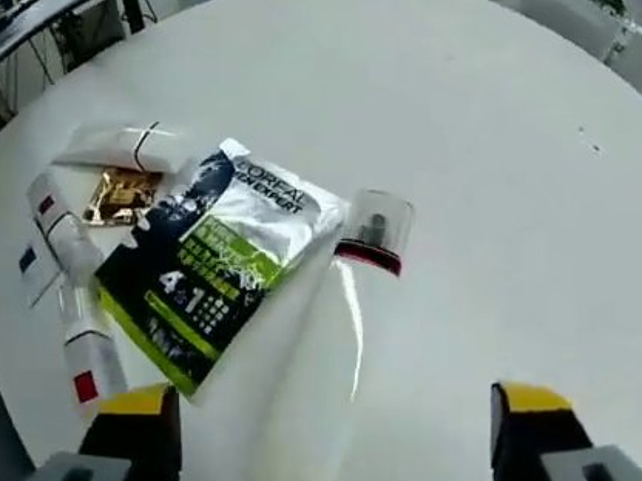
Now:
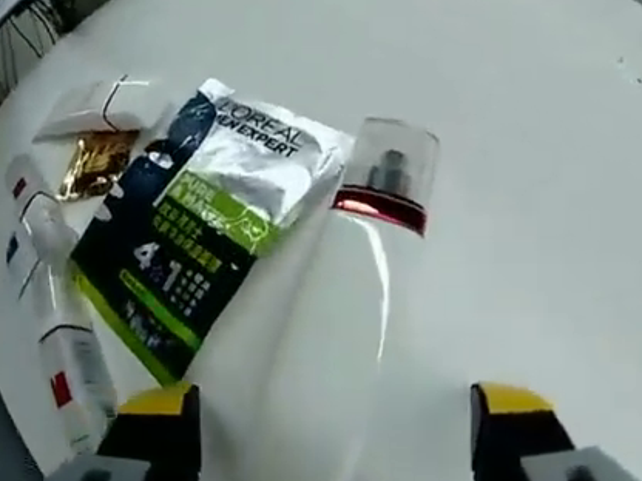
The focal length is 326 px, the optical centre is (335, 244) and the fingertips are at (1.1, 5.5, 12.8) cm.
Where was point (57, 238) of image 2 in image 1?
[85, 255]
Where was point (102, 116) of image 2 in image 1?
[133, 157]
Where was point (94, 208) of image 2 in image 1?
[121, 236]
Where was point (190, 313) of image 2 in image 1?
[210, 331]
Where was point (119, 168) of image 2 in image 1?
[144, 204]
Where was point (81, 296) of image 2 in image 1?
[103, 310]
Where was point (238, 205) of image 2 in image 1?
[253, 248]
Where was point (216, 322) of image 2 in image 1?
[233, 340]
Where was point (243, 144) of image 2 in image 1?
[258, 199]
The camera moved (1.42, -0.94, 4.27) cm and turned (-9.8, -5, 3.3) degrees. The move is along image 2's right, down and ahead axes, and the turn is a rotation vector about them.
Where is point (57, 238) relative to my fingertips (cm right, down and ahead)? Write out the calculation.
Match in image 1: (85, 255)
Lens distortion: too large to triangulate
Estimated depth ≈ 14.1 cm
Right of the camera ≈ -16.5 cm
Down from the camera ≈ -0.4 cm
Offset = (right, down, depth) - fingertips = (-16.5, -0.4, 14.1) - (1.1, 5.5, 12.8) = (-17.6, -5.9, 1.3) cm
Would closing now pinch that exact spot? no
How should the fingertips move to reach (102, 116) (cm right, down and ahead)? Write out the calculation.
Match in image 1: (133, 157)
Lens distortion: too large to triangulate
Estimated depth ≈ 16.5 cm
Right of the camera ≈ -15.7 cm
Down from the camera ≈ -8.6 cm
Offset = (right, down, depth) - fingertips = (-15.7, -8.6, 16.5) - (1.1, 5.5, 12.8) = (-16.8, -14.1, 3.7) cm
Would closing now pinch that exact spot? no
